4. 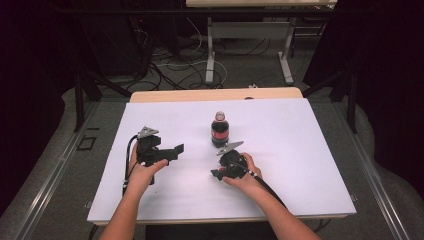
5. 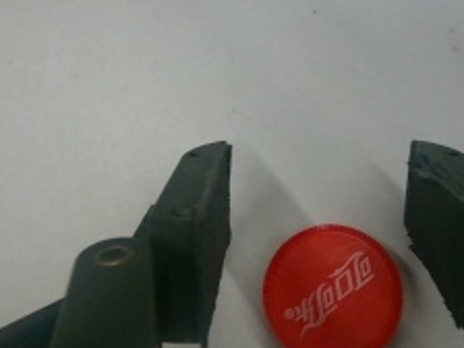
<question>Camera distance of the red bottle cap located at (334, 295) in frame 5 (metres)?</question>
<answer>0.097 metres</answer>
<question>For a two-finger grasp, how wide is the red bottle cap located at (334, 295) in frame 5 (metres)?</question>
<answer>0.030 metres</answer>
